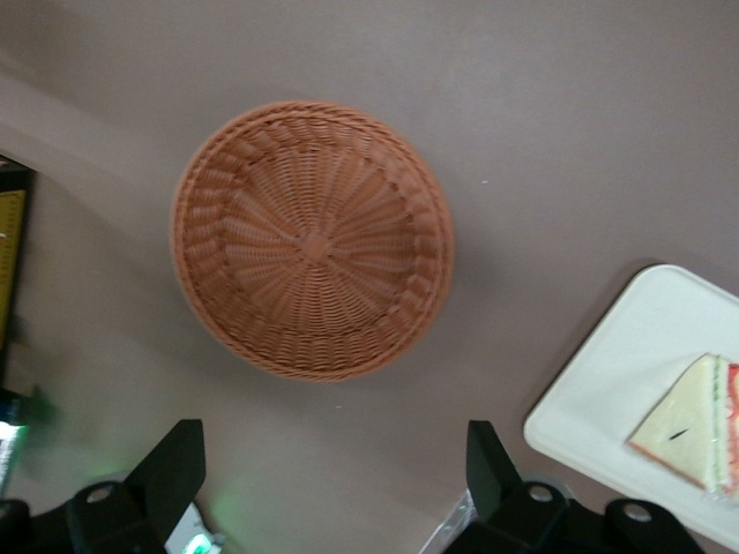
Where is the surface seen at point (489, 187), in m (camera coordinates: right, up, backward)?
(0.122, 0.100, -0.468)

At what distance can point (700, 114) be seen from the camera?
0.42 metres

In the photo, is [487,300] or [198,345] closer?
[487,300]

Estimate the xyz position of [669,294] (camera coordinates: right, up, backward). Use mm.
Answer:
(317, -13, -476)

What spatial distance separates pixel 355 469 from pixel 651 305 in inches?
16.37

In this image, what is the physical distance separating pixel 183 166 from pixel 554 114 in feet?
1.31

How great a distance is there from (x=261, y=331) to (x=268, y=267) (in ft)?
0.25

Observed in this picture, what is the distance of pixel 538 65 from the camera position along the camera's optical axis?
1.399 feet

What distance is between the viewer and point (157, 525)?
0.12 metres

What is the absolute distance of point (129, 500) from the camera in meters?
0.11

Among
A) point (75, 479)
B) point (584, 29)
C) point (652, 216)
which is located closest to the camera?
point (584, 29)

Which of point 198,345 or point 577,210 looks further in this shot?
point 198,345

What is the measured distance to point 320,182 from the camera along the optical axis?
47.7 cm

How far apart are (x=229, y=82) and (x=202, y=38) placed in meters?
0.05

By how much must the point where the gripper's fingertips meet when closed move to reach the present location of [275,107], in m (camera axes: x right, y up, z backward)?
(-0.079, 0.216, -0.253)

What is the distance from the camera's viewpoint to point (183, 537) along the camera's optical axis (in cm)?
61.3

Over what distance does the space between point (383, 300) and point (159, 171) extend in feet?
0.96

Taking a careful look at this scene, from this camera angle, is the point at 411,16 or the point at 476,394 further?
the point at 476,394

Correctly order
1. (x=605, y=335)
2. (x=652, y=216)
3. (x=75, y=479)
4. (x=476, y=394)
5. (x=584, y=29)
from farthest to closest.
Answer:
(x=75, y=479)
(x=476, y=394)
(x=605, y=335)
(x=652, y=216)
(x=584, y=29)

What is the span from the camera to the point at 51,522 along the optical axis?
10.2 centimetres

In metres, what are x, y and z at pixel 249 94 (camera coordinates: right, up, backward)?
(-0.129, 0.199, -0.468)

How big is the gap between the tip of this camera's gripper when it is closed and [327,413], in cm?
43.6

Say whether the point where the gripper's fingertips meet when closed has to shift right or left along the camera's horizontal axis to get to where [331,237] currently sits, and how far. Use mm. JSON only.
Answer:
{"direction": "left", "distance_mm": 32}

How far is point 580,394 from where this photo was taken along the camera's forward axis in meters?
0.53

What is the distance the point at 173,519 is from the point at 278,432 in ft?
1.63

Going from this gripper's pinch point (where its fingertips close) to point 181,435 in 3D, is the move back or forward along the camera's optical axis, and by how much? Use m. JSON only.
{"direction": "back", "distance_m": 0.030}

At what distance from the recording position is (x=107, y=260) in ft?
1.81
